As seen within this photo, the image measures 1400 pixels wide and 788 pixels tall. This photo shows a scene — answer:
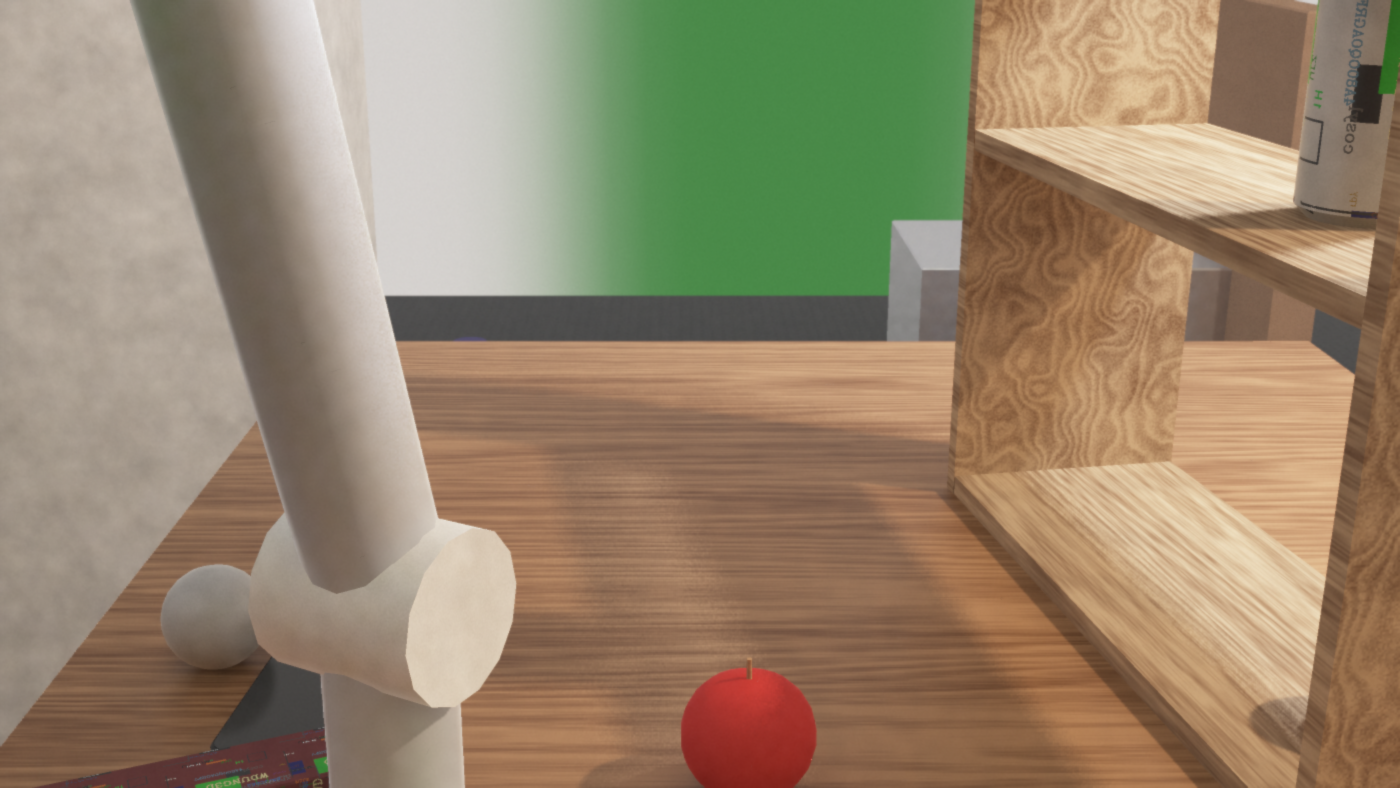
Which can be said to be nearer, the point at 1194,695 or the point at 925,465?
the point at 1194,695

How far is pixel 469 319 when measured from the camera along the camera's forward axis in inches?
197.78

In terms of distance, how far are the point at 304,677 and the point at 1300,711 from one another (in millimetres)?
516

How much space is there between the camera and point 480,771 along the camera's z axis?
0.75 meters

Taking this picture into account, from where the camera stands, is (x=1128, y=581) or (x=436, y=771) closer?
(x=436, y=771)

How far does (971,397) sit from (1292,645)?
0.30 m

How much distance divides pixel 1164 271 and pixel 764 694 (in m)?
0.52

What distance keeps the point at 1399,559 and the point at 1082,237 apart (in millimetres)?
455

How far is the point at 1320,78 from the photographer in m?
0.72

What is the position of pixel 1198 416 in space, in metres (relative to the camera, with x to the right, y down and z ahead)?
(0.405, 0.018, 1.253)

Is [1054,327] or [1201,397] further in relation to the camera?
[1201,397]

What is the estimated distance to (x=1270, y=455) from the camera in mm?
1168

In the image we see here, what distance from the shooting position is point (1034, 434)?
3.576 ft

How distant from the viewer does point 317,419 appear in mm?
515

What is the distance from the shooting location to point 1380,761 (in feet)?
2.17

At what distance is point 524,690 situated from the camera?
82.5cm

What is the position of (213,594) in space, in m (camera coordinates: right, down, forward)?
(-0.259, 0.107, 0.821)

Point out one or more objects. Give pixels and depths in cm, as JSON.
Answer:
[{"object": "ball", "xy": [209, 617], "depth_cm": 81.6}]
